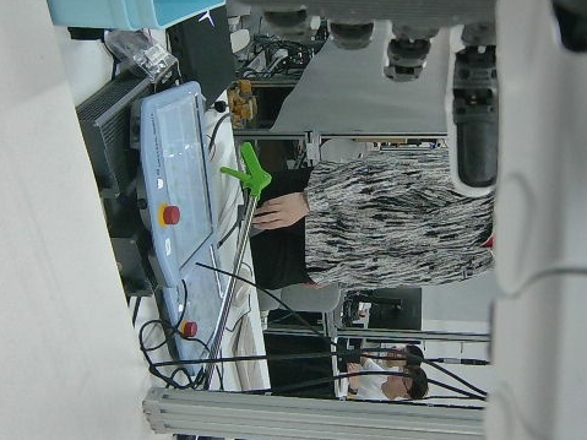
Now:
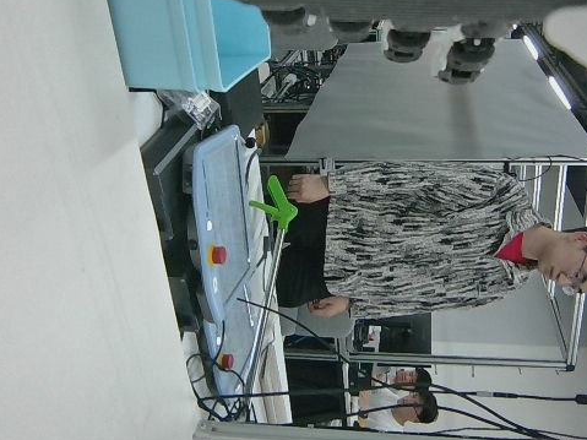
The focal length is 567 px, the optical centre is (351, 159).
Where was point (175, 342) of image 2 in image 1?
[120, 304]
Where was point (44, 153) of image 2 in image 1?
out of view
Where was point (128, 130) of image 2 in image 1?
[56, 73]
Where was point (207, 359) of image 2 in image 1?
[168, 327]
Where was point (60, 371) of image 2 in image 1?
out of view
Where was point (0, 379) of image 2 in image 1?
out of view
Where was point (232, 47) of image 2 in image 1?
out of view
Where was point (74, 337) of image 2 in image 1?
out of view
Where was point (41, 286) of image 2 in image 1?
out of view
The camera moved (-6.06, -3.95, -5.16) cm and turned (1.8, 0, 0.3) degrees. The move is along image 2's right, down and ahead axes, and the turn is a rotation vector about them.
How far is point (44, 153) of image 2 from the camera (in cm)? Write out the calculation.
Same point in image 1: out of view, so can't triangulate
Estimated depth ~ 54.0 cm
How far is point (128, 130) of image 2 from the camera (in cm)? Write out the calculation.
Same point in image 1: (56, 73)
Lens distortion: small
Corrected for the turn = (56, 73) rotated by (-1.8, 0, -0.3) degrees = (57, 93)
Shift in x = 57 - 128 = -71 px
Pixels from centre = 57 - 351 = -294 px
Depth = (focal length * move right - pixels from centre * move ahead) / shift = (567 * (-6.06) - (-294) * (-5.16)) / (-71) = (-3436.02 - 1517.04) / (-71) = -4953.06 / (-71) = 69.8 cm
